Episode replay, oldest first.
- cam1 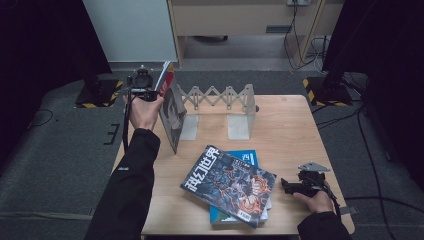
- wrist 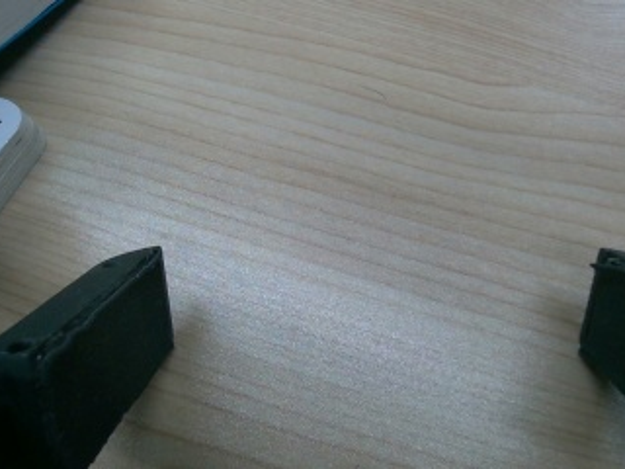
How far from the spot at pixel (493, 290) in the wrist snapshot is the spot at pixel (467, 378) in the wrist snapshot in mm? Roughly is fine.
Measured in 3D, the distance from the spot at pixel (467, 378) in the wrist snapshot to the spot at pixel (493, 290) in the wrist snapshot is 22 mm.
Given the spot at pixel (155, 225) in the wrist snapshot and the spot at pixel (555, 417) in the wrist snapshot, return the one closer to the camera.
From the camera's viewpoint, the closer of the spot at pixel (155, 225) in the wrist snapshot and the spot at pixel (555, 417) in the wrist snapshot is the spot at pixel (555, 417) in the wrist snapshot.
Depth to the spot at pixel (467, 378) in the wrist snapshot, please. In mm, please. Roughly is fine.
From the lens, the spot at pixel (467, 378) in the wrist snapshot is about 92 mm away.
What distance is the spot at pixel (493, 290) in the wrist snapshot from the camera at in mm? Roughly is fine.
From the lens, the spot at pixel (493, 290) in the wrist snapshot is about 100 mm away.
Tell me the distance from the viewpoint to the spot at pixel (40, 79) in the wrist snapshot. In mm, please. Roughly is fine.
The distance between the lens and the spot at pixel (40, 79) in the wrist snapshot is 139 mm.
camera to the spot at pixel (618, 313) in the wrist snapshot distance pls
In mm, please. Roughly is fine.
Along the camera's viewing axis, the spot at pixel (618, 313) in the wrist snapshot is 69 mm out.
